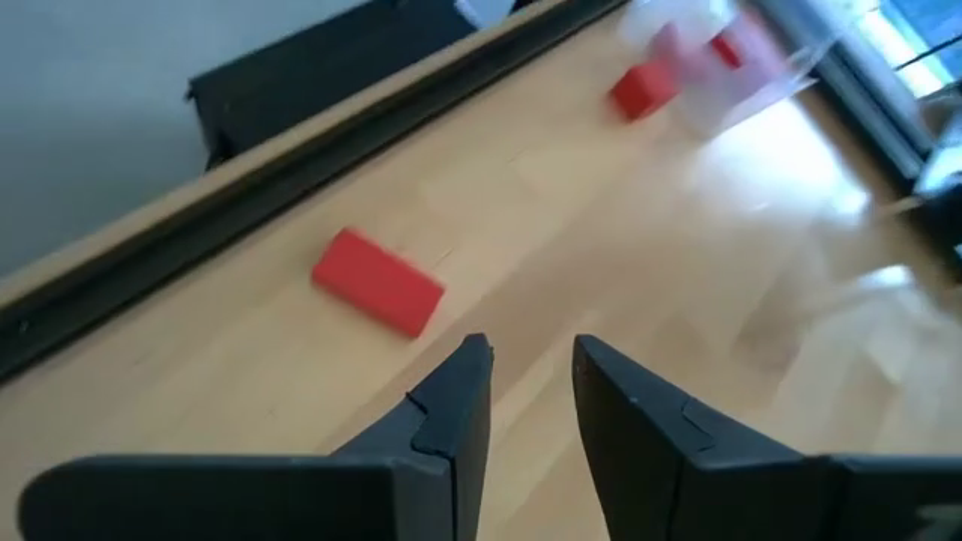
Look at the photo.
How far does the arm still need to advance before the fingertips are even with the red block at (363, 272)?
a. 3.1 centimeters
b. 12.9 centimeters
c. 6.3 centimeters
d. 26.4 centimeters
b
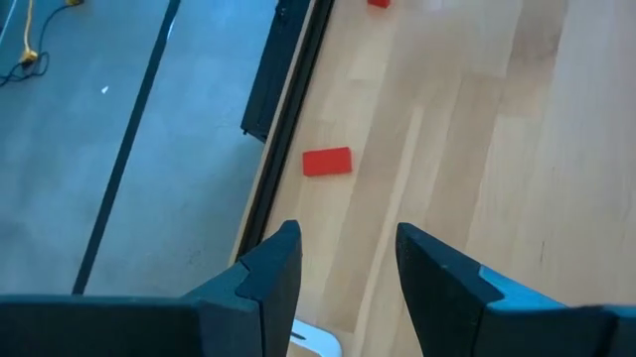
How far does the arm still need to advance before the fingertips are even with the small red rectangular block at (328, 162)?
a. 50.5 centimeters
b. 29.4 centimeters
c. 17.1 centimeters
b
